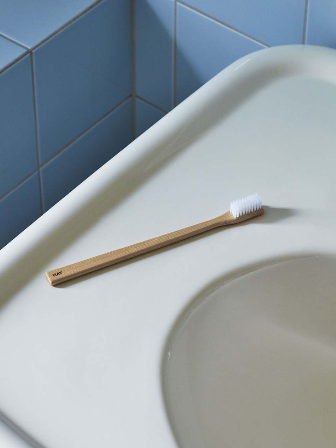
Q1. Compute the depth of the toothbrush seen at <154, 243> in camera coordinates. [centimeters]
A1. 63 centimeters

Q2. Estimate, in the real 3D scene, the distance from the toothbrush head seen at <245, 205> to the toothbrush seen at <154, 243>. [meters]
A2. 0.08 meters

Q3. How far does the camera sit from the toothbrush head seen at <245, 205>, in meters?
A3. 0.65 meters

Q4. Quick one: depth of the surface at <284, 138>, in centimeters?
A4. 73 centimeters

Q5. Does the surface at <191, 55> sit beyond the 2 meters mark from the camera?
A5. No

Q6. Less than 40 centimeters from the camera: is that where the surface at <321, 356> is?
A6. No

